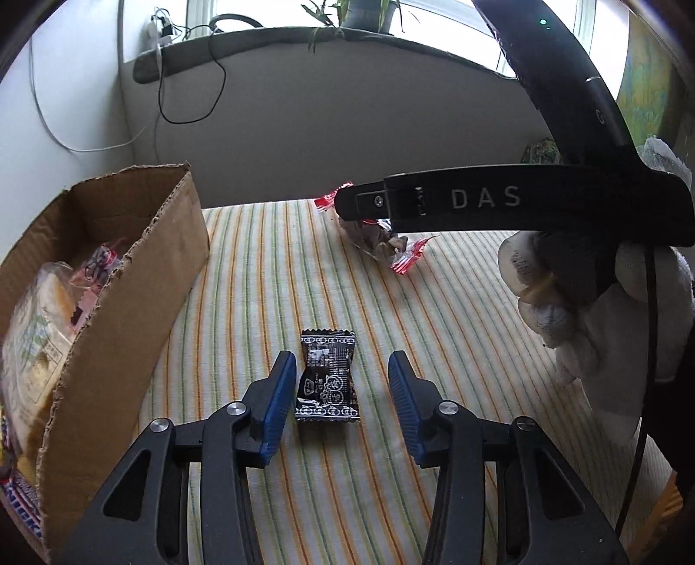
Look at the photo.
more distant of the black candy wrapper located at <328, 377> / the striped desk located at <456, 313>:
the striped desk
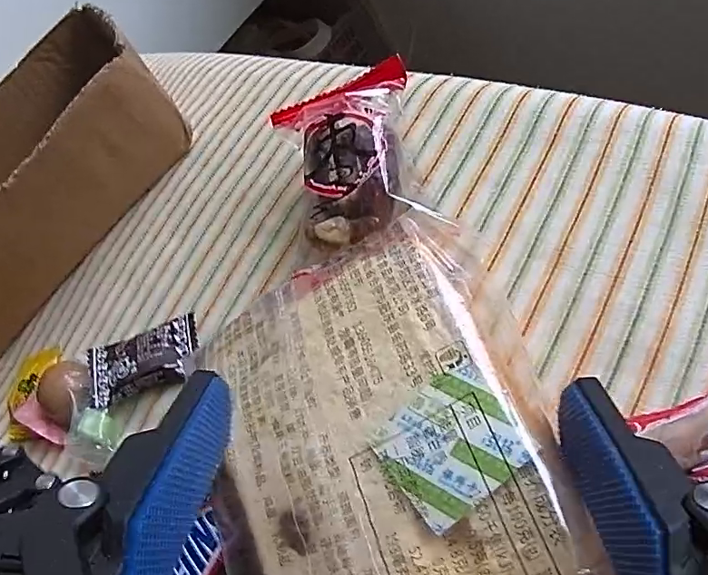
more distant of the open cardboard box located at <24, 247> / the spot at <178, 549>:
the open cardboard box located at <24, 247>
